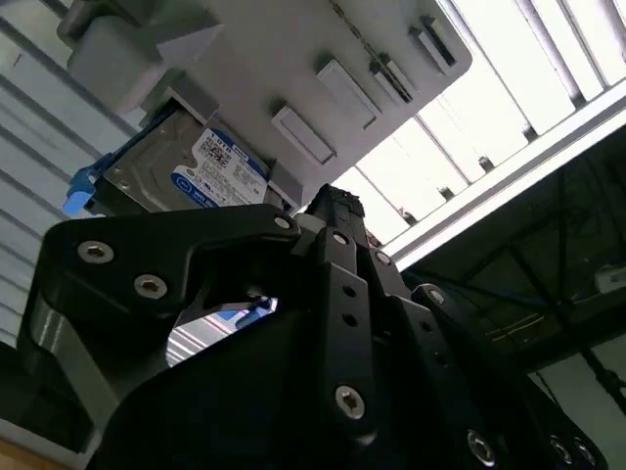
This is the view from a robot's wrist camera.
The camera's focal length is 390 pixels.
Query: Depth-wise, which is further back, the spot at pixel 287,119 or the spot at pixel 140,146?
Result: The spot at pixel 287,119
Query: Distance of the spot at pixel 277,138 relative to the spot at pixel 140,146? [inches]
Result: About 5.0 inches
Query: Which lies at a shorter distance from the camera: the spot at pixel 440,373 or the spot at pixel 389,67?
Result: The spot at pixel 440,373
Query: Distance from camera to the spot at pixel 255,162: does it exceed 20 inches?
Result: No
